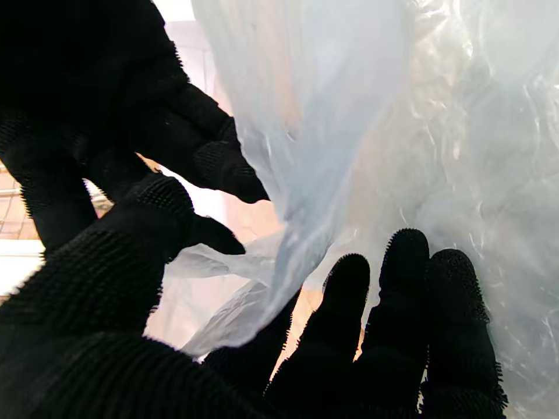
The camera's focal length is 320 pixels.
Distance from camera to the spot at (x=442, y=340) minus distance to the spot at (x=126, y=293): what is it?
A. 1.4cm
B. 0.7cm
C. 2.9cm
C

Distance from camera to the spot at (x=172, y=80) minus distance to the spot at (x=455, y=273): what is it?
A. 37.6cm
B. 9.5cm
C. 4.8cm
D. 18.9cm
C

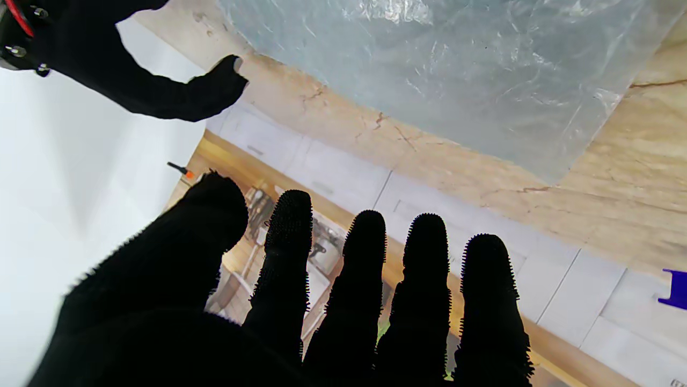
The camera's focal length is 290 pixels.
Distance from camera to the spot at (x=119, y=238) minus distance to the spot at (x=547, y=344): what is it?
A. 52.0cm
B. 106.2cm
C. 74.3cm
B

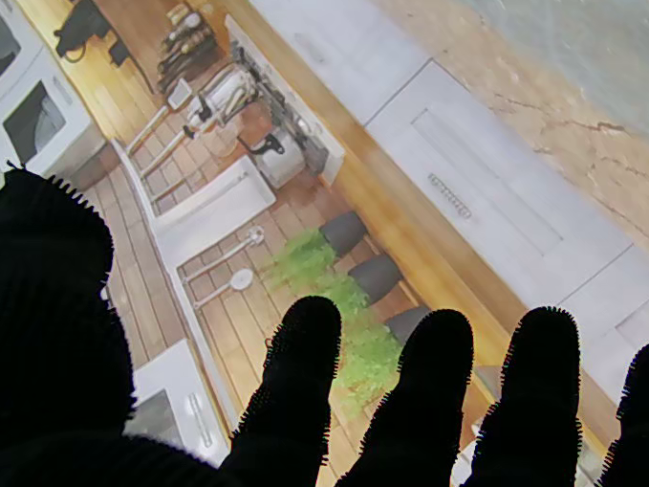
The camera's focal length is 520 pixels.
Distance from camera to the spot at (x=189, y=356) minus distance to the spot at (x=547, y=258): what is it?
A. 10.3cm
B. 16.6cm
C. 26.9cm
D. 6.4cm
A

